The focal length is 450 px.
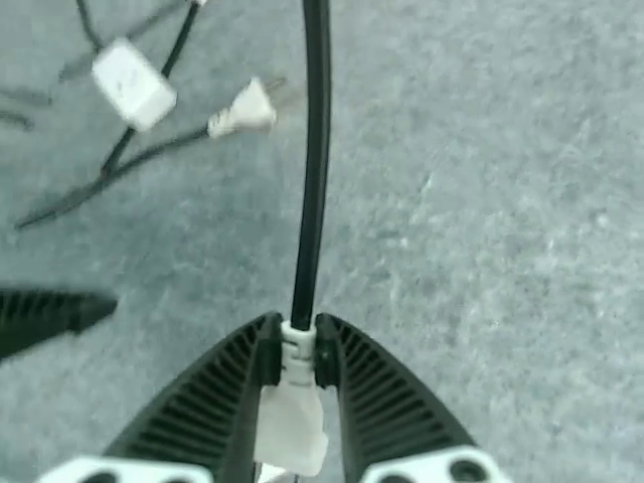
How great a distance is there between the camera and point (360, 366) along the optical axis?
4.17 inches

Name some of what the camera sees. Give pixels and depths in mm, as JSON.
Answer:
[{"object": "white plug", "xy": [291, 413], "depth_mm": 126}]

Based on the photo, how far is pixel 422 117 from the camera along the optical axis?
24.2cm

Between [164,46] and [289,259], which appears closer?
[289,259]

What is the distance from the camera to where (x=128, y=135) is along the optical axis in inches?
10.87

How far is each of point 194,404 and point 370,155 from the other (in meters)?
0.179

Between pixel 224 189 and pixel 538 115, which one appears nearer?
pixel 538 115

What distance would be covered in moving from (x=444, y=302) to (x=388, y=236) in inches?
1.66

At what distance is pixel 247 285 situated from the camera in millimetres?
241

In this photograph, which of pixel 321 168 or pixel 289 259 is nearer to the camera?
pixel 321 168

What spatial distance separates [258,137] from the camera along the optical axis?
25.9cm

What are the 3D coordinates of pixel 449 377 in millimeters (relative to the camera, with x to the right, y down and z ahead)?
(53, 63, 210)

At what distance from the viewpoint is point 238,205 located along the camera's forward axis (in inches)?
9.90

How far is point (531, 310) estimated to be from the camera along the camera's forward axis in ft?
0.686

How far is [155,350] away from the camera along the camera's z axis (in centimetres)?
24.3

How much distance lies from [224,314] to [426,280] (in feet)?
0.348

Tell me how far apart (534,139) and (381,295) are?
10.9 centimetres

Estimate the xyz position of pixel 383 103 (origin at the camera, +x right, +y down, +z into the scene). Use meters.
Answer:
(0.027, -0.076, 0.249)
